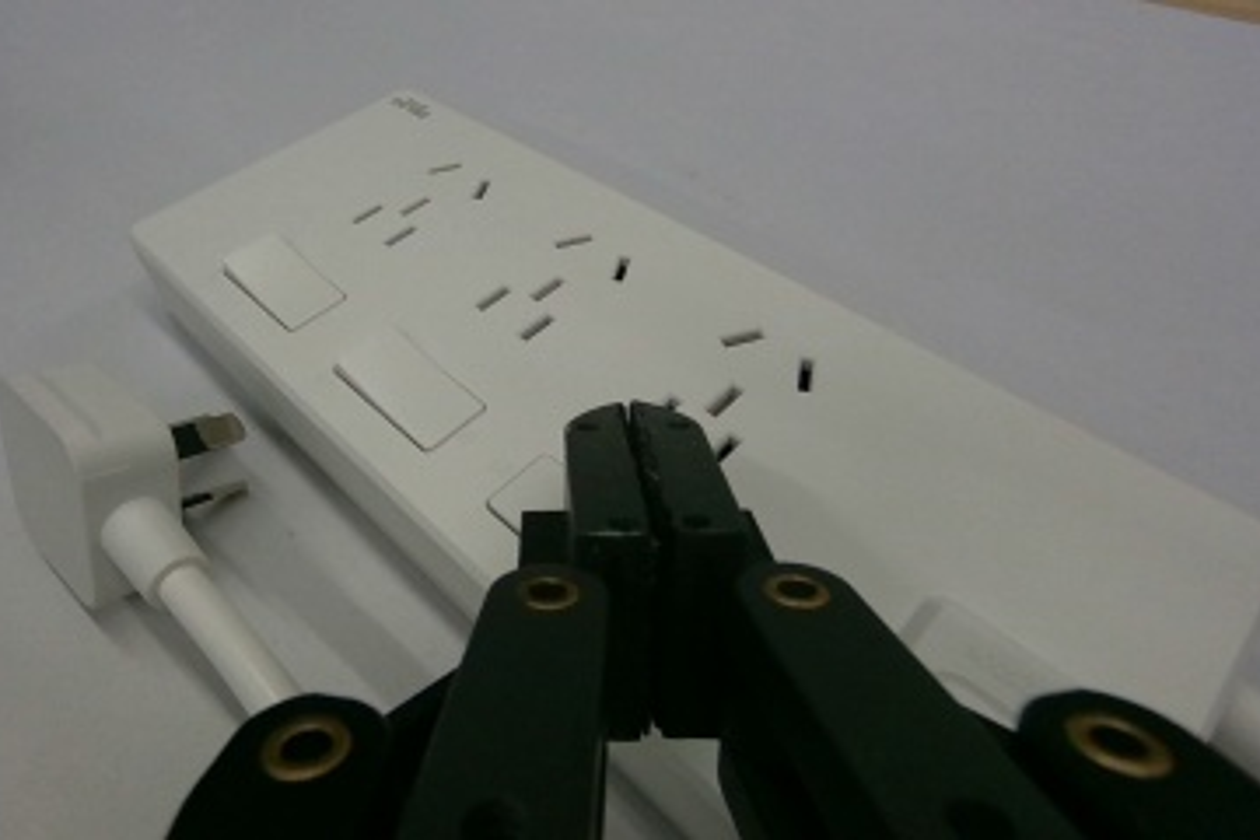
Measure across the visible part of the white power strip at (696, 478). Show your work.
Real span ≈ 21.2 cm
Endpoints: (161, 211), (1200, 730)
Span in the image = √((1200 - 161)² + (730 - 211)²) = 1161 px
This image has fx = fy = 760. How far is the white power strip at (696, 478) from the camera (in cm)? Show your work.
Depth = focal length · real span / span in the image = 760 · 21.2 / 1161 = 13.9 cm
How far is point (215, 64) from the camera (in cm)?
28.2
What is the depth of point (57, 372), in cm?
13.3
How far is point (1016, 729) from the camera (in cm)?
5.8
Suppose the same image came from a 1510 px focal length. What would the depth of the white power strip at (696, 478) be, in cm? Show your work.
Depth = focal length · real span / span in the image = 1510 · 21.2 / 1161 = 27.6 cm
